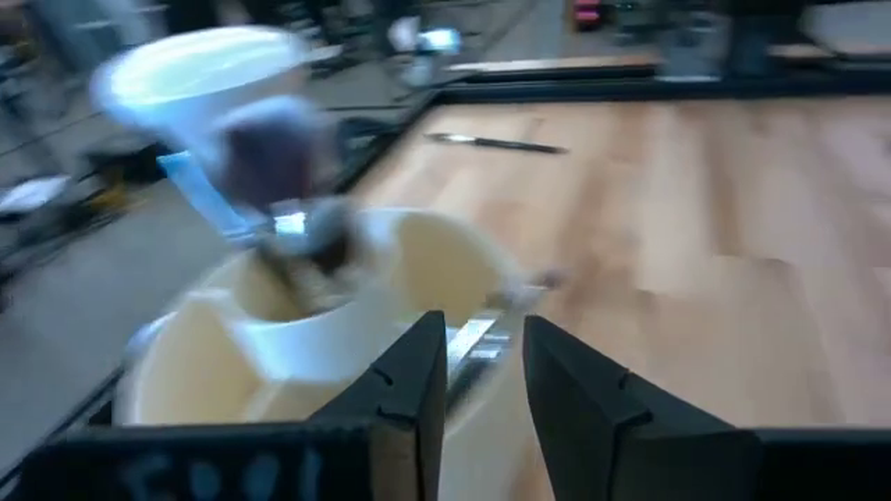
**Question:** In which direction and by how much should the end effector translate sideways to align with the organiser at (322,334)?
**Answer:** 2.0 inches to the left

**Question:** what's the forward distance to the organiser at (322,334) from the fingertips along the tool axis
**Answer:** 1.2 inches

